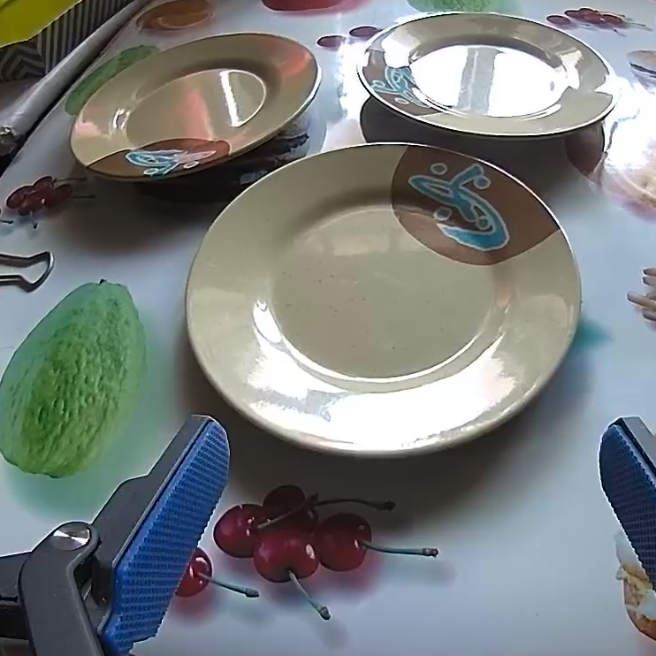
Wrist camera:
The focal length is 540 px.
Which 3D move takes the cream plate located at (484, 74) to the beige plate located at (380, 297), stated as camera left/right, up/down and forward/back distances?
left by 55 millimeters; down by 128 millimeters; back by 99 millimeters
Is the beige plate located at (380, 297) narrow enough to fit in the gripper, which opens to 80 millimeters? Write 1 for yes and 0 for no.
0
